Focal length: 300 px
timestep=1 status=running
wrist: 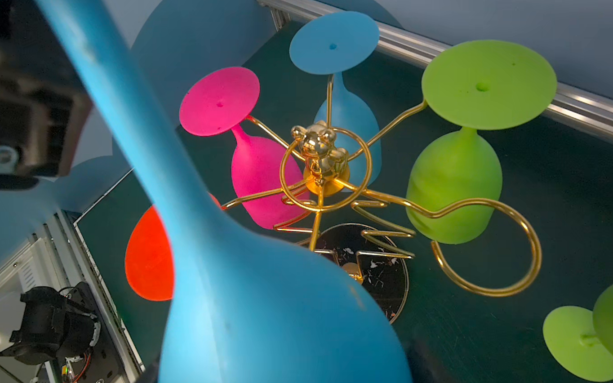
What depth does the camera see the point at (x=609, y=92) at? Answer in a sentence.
It's about 453mm away.
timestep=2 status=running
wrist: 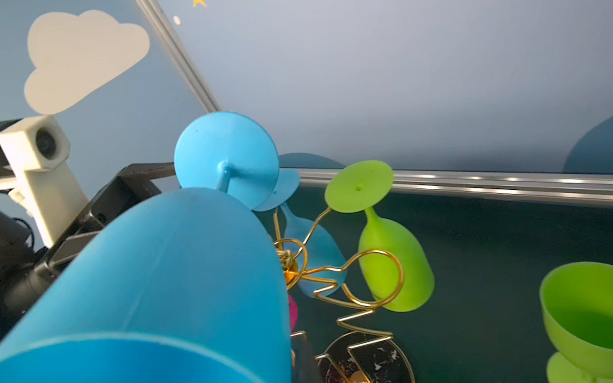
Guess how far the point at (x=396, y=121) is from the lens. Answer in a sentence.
I'd say 623mm.
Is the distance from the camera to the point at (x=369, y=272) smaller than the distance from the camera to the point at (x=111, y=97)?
Yes
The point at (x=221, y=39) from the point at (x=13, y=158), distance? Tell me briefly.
Roughly 611mm.
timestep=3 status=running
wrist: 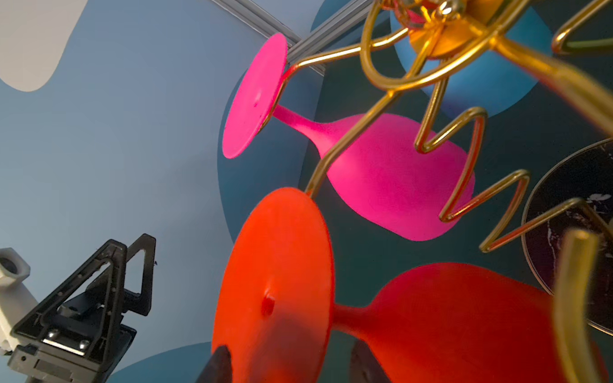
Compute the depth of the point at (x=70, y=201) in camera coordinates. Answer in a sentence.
The depth is 507mm.
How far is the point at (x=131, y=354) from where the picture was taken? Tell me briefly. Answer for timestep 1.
491mm from the camera.
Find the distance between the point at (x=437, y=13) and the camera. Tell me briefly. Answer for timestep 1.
536mm from the camera.
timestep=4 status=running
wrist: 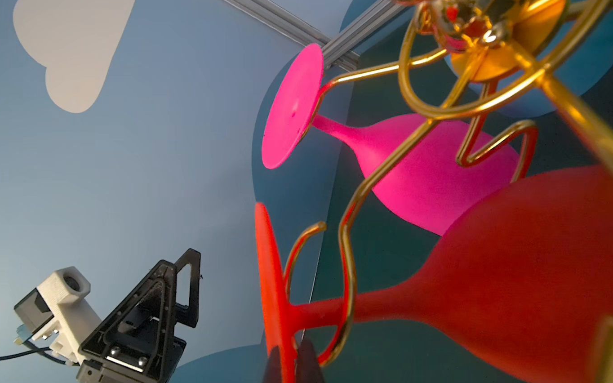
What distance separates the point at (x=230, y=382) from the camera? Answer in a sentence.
It's about 650mm away.
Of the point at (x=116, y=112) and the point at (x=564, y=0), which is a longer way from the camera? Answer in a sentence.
The point at (x=116, y=112) is more distant.
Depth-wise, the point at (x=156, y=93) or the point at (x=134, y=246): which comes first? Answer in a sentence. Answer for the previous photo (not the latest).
That's the point at (x=134, y=246).
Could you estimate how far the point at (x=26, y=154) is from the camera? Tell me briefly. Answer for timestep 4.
Estimated at 484mm.
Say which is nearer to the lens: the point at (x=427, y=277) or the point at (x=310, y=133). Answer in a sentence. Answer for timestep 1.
The point at (x=310, y=133) is closer to the camera.
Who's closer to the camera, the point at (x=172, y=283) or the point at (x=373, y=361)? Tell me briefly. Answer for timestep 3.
Looks like the point at (x=373, y=361).
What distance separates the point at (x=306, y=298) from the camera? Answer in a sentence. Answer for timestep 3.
Its depth is about 89mm.
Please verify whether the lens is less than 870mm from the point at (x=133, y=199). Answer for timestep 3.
Yes
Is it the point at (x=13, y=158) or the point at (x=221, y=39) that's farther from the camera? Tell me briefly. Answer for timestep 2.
The point at (x=221, y=39), by depth.
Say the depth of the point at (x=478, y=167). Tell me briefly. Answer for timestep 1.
Estimated at 257mm.
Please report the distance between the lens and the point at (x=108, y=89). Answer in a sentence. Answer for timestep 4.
Its depth is about 547mm.
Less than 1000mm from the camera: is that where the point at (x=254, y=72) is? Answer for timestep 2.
Yes
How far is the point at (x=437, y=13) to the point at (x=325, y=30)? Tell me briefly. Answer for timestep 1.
Close to 373mm.
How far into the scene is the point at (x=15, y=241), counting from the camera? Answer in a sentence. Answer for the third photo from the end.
The camera is 227mm from the point at (x=15, y=241).
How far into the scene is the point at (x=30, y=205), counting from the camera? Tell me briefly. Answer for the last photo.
Depth: 486mm.
